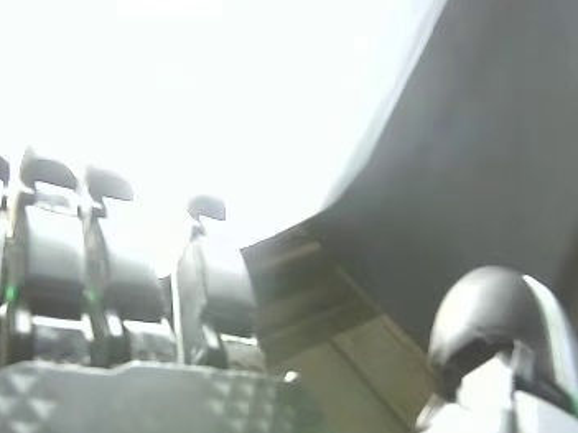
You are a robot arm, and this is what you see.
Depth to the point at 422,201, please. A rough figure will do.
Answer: about 89 cm
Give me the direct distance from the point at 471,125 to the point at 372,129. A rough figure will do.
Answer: about 14 cm
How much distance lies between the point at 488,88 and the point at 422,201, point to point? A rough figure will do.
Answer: about 18 cm
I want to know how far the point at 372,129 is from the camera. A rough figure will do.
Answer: about 86 cm
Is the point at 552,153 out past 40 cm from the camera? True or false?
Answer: true
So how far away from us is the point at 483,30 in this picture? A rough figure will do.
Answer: about 82 cm
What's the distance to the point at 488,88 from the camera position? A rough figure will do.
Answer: about 83 cm
